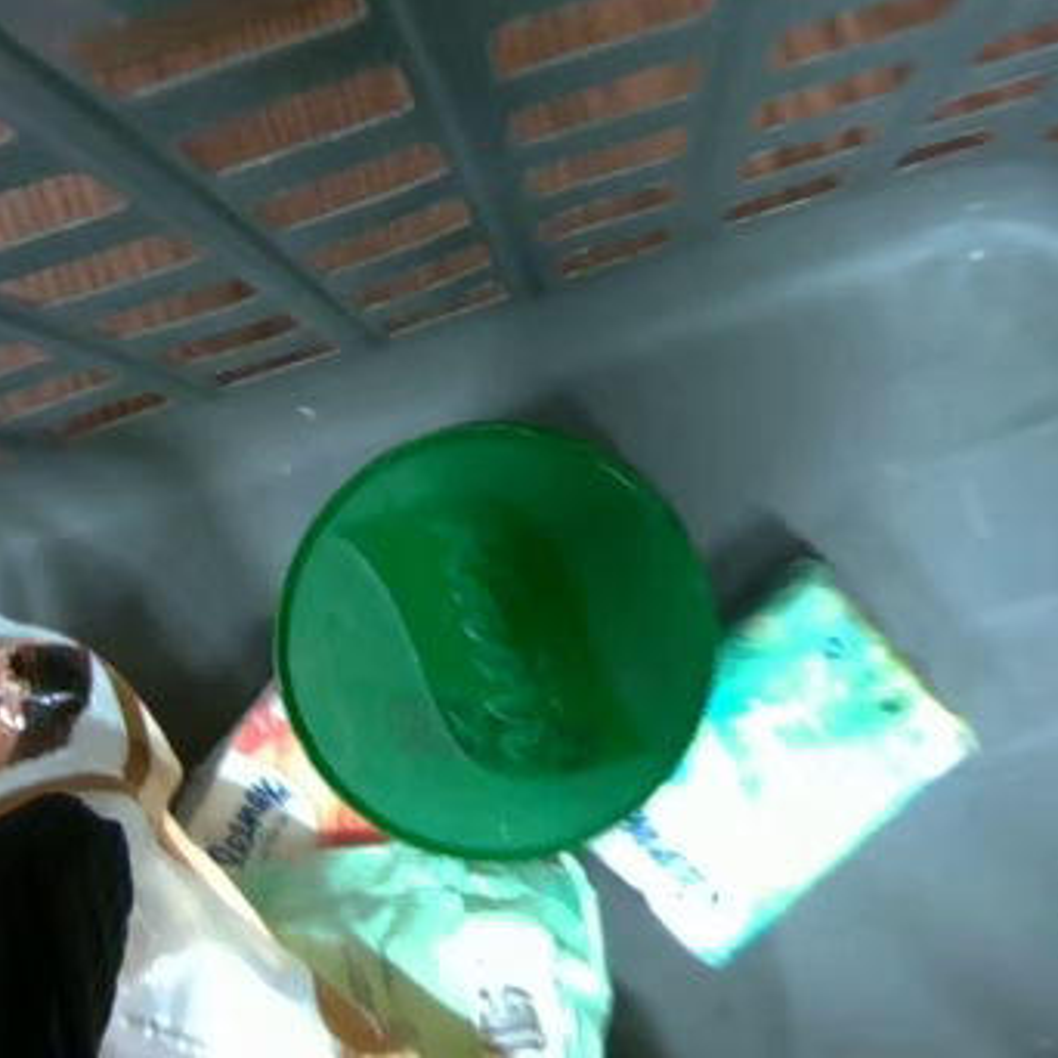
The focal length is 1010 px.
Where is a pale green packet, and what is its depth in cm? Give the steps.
Location: (824, 744)
Endpoints: (632, 880), (893, 653)
Size in the image = sqrt((893 - 632)^2 + (880 - 653)^2) = 346 px
Physical size: about 7.3 cm
Distance = focal length * physical size / size in the image = 1010 * 7.3 / 346 = 21.3 cm
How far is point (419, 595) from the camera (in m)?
0.149
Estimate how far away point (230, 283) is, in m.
0.158
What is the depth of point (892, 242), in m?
0.225
